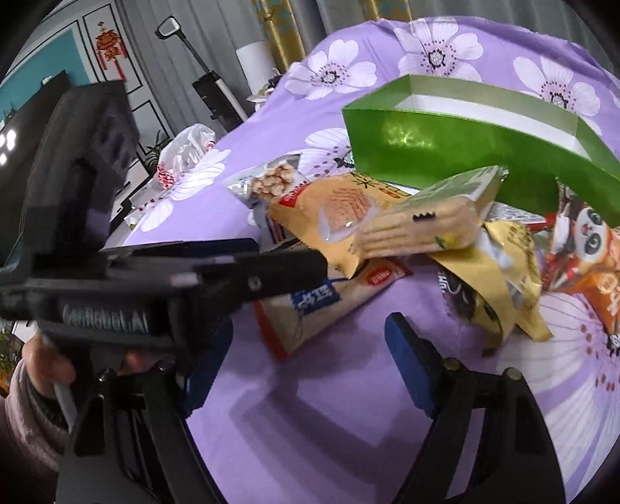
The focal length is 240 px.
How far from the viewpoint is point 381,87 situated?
0.207 m

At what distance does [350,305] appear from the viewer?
0.401 ft

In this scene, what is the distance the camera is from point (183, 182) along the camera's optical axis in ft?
1.078

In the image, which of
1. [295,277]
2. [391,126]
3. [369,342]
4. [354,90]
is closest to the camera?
[295,277]

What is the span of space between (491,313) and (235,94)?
1.626 metres

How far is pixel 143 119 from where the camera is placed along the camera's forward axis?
1.540 m

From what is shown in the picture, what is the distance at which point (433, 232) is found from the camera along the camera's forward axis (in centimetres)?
8.1

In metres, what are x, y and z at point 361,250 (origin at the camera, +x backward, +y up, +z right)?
(-0.114, 0.001, 0.024)

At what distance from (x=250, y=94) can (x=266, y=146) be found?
1.177 meters

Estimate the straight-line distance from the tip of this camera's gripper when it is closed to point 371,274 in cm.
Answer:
4.1

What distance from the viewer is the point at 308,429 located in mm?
90

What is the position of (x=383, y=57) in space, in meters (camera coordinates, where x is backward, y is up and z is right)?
(-0.409, 0.474, 0.172)

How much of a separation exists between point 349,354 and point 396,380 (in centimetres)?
2.8

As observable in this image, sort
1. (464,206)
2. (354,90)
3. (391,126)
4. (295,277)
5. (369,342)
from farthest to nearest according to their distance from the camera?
(354,90) → (391,126) → (369,342) → (295,277) → (464,206)

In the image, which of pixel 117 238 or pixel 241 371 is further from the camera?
pixel 117 238

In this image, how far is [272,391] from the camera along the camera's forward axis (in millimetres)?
107

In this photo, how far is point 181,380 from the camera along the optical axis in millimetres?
65

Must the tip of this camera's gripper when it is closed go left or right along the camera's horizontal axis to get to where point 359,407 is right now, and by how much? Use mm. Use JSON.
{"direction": "right", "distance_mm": 21}

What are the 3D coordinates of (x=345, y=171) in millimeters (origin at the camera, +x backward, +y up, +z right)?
(-232, 84, 34)

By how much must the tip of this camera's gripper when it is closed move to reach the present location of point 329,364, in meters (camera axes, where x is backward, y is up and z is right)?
(0.018, -0.020, 0.008)

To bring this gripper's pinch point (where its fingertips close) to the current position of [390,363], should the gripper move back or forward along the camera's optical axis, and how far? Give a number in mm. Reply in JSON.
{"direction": "back", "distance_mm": 26}

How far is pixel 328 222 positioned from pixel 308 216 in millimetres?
16

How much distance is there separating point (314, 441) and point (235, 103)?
4.790ft

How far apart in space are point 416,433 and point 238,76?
1607mm

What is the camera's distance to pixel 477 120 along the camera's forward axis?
10.9cm

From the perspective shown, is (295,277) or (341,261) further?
(341,261)

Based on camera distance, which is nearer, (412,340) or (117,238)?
(412,340)
